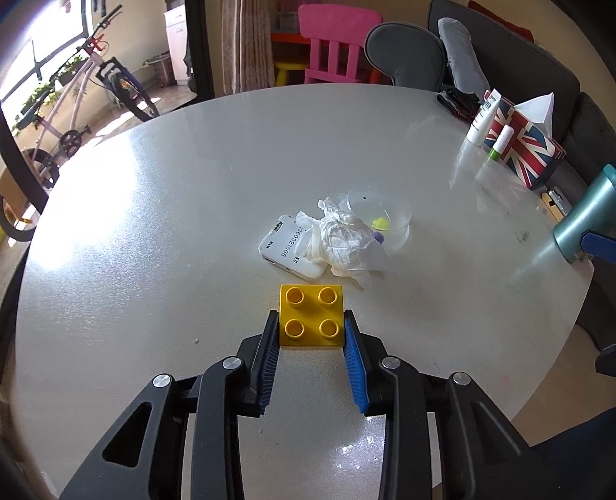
Would a ruler show the yellow toy brick as wider than 0.06 meters? no
Which has the larger depth value, the white tissue seen at x=338, y=240 or the yellow toy brick? the white tissue
